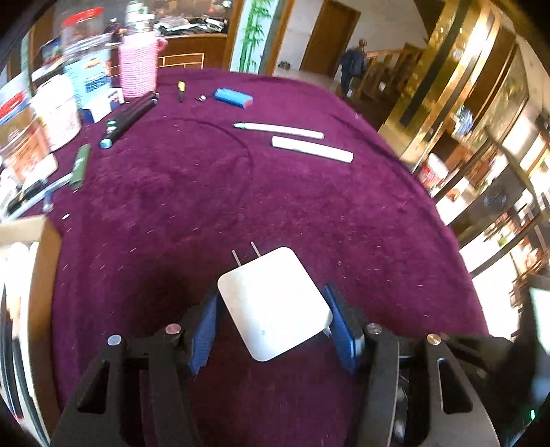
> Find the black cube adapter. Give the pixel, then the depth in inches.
black cube adapter not visible
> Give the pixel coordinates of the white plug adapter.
(275,303)
